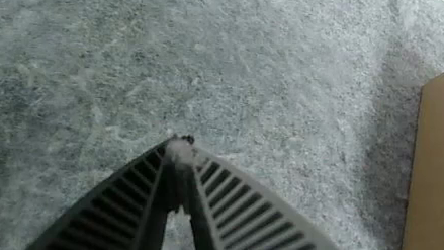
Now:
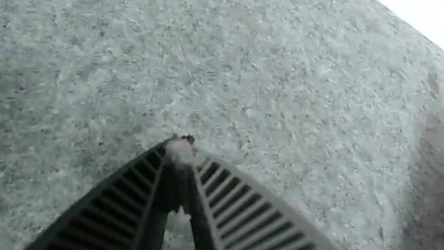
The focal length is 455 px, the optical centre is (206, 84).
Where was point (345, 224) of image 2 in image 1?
[305, 151]
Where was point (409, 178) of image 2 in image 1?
[371, 102]
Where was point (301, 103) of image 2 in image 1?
[255, 35]
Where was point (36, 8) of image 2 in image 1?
out of view
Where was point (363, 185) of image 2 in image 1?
[323, 113]
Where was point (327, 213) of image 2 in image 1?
[286, 142]
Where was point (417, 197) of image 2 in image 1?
[379, 121]
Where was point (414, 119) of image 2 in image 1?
[375, 44]
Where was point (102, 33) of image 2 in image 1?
out of view
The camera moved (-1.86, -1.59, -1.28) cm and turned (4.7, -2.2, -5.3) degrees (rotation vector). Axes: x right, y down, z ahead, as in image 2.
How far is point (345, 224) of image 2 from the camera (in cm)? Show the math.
In image 1: (305, 151)
Lens distortion: small
Corrected for the turn = (305, 151) rotated by (-4.7, 2.2, 5.3) degrees = (317, 200)
Parallax in x = 317 - 345 = -28 px
Pixels from centre = 317 - 206 = 111 px
Depth = (focal length · move right - pixels from centre · move ahead) / parallax = (455 · (-1.86) - 111 · (-1.28)) / (-28) = (-846.3 - (-142.08)) / (-28) = -704.22 / (-28) = 25.2 cm
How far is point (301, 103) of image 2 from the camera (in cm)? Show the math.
In image 1: (255, 35)
Lens distortion: small
Corrected for the turn = (255, 35) rotated by (-4.7, 2.2, 5.3) degrees = (275, 78)
Parallax in x = 275 - 301 = -26 px
Pixels from centre = 275 - 206 = 69 px
Depth = (focal length · move right - pixels from centre · move ahead) / parallax = (455 · (-1.86) - 69 · (-1.28)) / (-26) = (-846.3 - (-88.32)) / (-26) = -757.98 / (-26) = 29.2 cm
